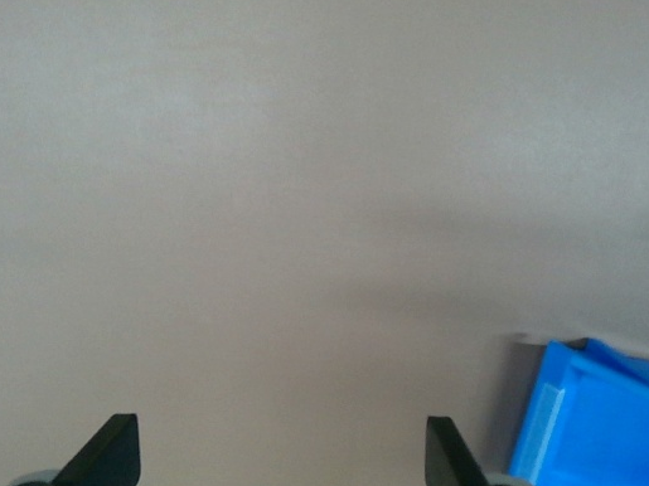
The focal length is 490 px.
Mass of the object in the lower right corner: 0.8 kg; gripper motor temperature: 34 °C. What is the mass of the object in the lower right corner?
The mass of the object in the lower right corner is 0.8 kg.
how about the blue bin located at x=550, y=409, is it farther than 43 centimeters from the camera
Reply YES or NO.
YES
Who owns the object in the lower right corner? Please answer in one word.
Unknown
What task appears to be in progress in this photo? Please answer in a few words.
Unclear; the gripper holds nothing visible.
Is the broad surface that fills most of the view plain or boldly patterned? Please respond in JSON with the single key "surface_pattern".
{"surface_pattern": "plain"}
